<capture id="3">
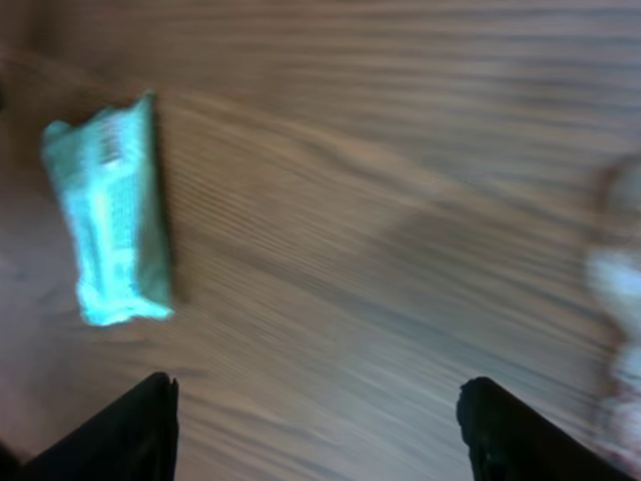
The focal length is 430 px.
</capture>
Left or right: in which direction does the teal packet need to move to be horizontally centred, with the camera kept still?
right
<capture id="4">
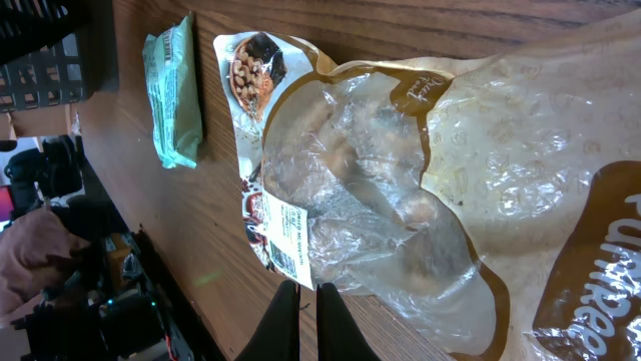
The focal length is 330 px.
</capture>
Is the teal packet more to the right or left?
left
